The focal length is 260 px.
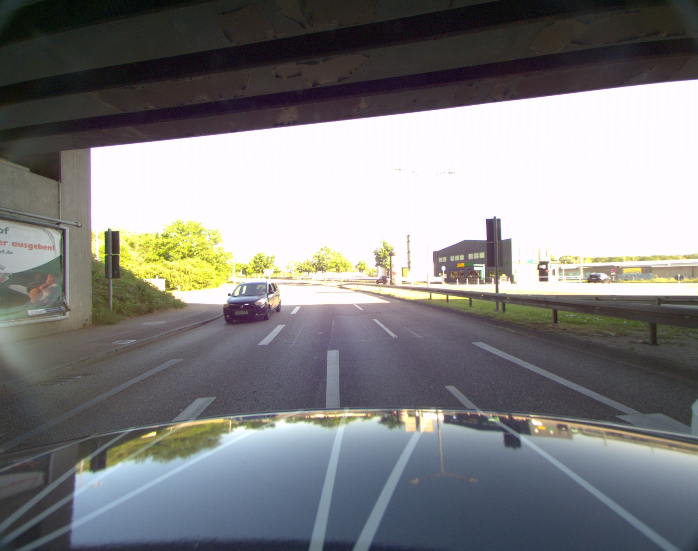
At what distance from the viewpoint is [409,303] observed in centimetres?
1519

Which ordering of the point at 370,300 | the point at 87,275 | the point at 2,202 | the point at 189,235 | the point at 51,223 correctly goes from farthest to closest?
the point at 189,235, the point at 370,300, the point at 87,275, the point at 51,223, the point at 2,202

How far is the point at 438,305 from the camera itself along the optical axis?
490 inches

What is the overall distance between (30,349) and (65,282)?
2174 mm

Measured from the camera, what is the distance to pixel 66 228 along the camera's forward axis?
23.4ft

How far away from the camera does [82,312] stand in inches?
318

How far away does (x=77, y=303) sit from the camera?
798 centimetres

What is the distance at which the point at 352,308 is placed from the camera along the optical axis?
556 inches

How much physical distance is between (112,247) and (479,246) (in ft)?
163

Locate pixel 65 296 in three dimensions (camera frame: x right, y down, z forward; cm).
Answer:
(-834, 63, 750)

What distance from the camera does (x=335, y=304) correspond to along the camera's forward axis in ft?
55.1

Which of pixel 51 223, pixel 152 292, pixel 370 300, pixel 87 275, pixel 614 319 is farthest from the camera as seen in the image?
pixel 370 300

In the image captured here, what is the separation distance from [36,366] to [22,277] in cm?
325

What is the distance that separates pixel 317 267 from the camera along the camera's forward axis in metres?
65.0

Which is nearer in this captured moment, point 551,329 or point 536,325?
point 551,329

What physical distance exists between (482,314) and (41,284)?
44.4ft

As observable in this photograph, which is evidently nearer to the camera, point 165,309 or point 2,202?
point 2,202

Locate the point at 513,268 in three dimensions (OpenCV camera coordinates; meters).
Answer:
(26.36, -1.05, 41.32)

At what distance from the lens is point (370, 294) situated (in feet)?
82.0

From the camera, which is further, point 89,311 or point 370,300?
point 370,300

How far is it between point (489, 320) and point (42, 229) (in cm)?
1319

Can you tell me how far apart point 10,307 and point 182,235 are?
54.0m

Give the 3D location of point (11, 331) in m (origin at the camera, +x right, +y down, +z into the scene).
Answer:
(-8.30, 1.37, 6.24)
